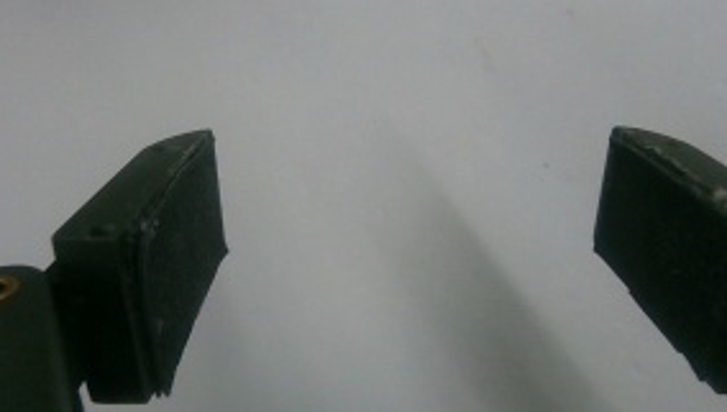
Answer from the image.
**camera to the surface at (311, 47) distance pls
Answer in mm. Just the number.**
196

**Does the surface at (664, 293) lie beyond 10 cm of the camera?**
No.

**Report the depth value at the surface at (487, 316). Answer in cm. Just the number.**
14.4

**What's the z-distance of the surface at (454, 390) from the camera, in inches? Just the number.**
5.4

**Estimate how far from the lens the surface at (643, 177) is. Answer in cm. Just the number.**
8.6

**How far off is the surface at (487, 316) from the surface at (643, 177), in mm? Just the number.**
68

